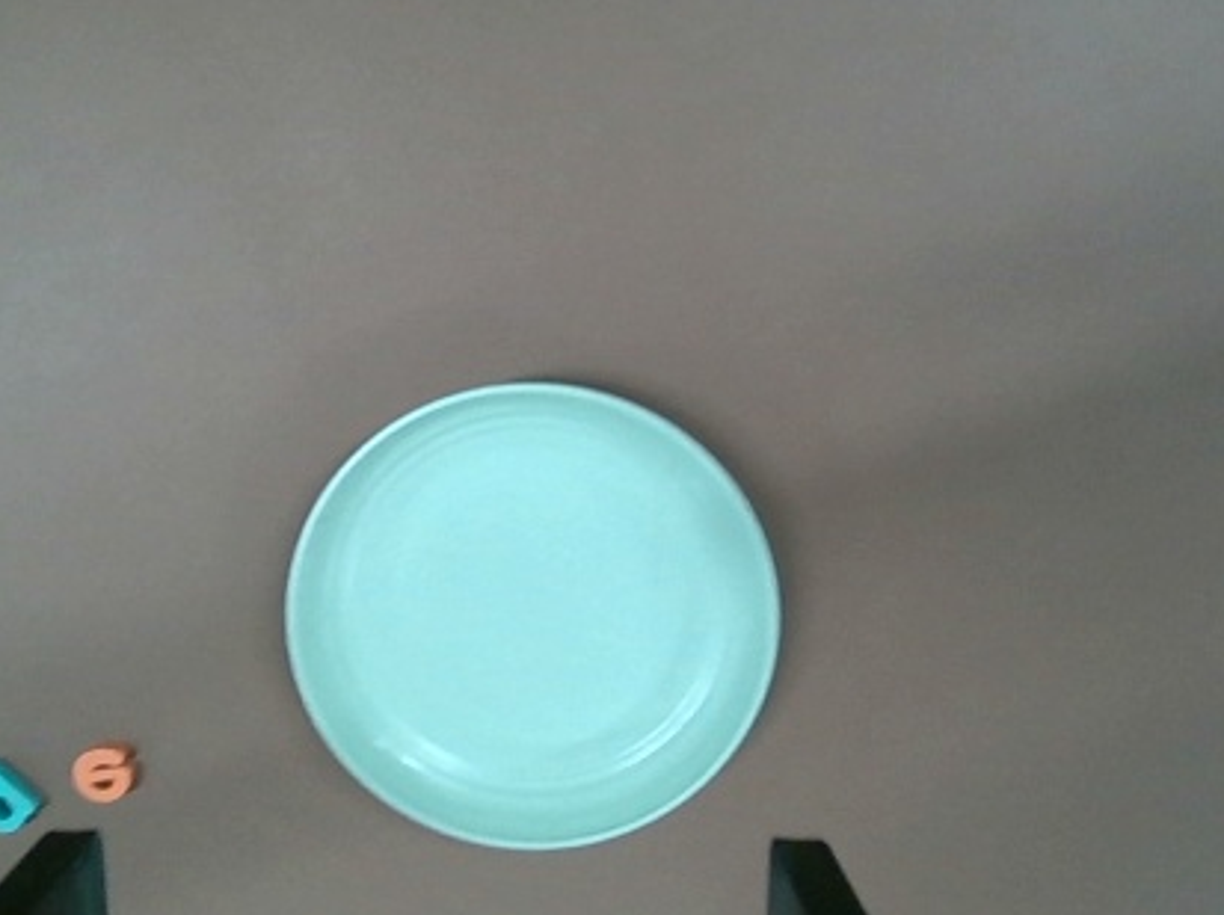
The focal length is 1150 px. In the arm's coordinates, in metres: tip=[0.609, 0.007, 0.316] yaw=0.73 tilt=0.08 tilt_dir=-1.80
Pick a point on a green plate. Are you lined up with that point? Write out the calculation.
Green plate: at (534, 611)
Where the gripper would land: (540, 469)
Offset right in the image ≈ -0.003 m
Offset up in the image ≈ -0.062 m
Image right, in the arm's axes = (cos(yaw), sin(yaw)) = (cos(0.73), sin(0.73)) = (0.745, 0.667)
Image up, in the arm's axes = (-sin(yaw), cos(yaw)) = (-0.667, 0.745)
Move = offset right × image right + offset up × image up = -0.003 × (0.745, 0.667) + (-0.062) × (-0.667, 0.745) = (0.039, -0.048) m
Target = tip + move = (0.609, 0.007) + (0.039, -0.048) = (0.648, -0.041) m
Length of the move = √(0.039² + (-0.048)²) = 0.062 m
Lined up (within 0.02 m)? 0.062 ≥ 0.02, so no
